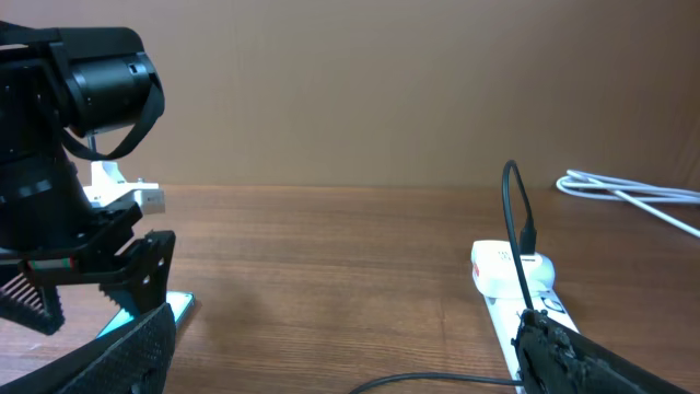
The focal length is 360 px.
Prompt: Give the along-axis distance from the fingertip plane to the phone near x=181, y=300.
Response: Around 217 mm.

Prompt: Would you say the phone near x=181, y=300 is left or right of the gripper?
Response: Left.

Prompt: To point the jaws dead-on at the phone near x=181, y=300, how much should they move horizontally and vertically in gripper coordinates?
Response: 174 mm to the left, then 181 mm down.

